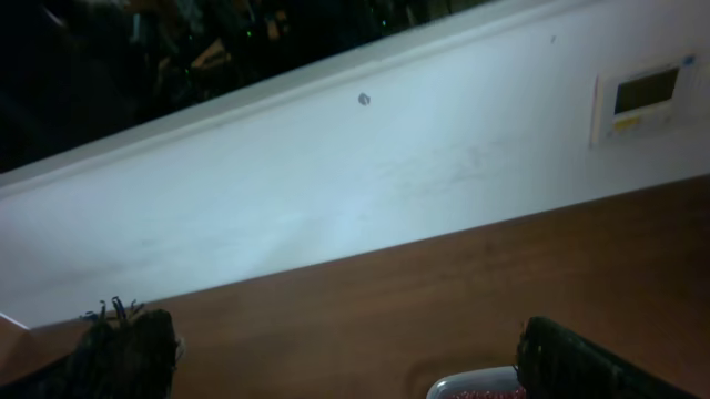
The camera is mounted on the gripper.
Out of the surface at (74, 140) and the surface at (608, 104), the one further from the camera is the surface at (74, 140).
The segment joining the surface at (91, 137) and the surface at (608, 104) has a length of 87.0 centimeters.
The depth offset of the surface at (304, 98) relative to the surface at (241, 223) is -16.4 centimeters.
